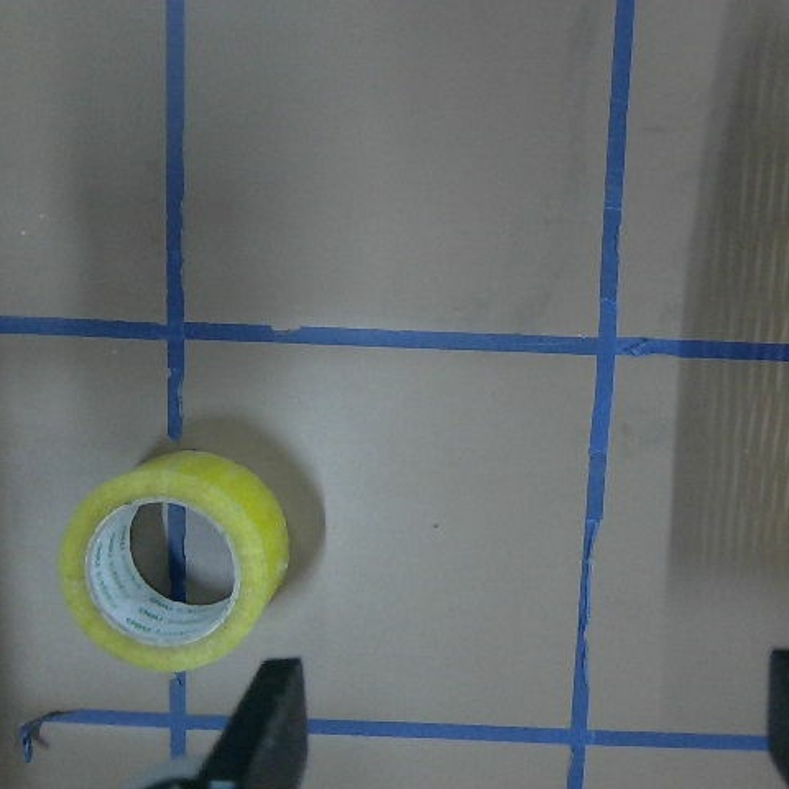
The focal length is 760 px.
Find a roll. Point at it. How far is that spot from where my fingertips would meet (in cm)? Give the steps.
Where the fingertips would meet: pixel (531, 671), depth: about 16.0 cm
Roll: pixel (145, 628), depth: about 41.6 cm
Forward = object depth - fingertip depth = 41.6 - 16.0 = 25.6 cm
Right of the fingertips: about -19.2 cm
Down from the fingertips: about 6.9 cm
Straight-line distance = sqrt(forward^2 + right^2 + down^2) = sqrt(25.6^2 + (-19.2)^2 + 6.9^2) = 32.7 cm
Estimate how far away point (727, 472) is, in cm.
43.9
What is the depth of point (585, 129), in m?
0.41
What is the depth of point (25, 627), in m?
0.46
